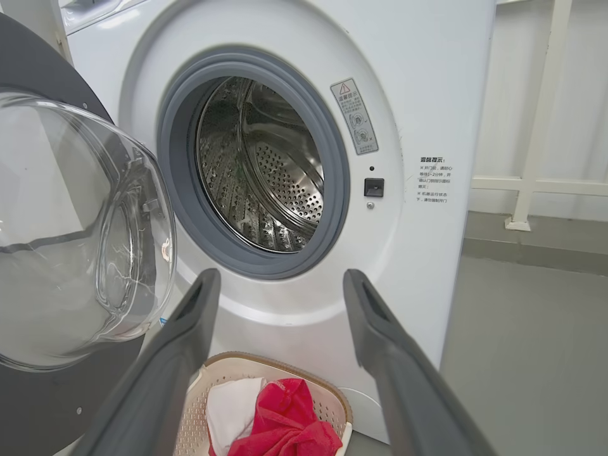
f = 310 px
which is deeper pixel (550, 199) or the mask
mask not visible
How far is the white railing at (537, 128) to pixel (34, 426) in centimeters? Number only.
131.4
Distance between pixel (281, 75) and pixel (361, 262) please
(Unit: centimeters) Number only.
24.7
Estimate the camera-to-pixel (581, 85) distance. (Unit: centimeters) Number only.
103.0
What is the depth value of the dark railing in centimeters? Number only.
dark railing not found
